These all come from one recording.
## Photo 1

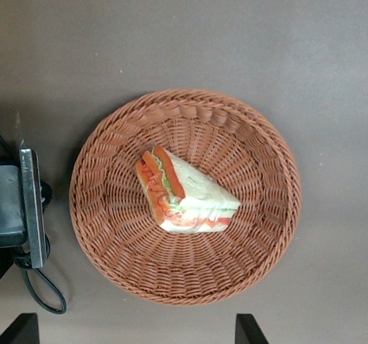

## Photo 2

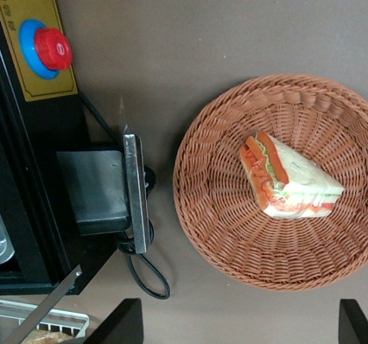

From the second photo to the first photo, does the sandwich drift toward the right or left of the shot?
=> left
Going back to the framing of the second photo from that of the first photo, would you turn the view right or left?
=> left
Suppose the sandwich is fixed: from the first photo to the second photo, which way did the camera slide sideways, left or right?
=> left
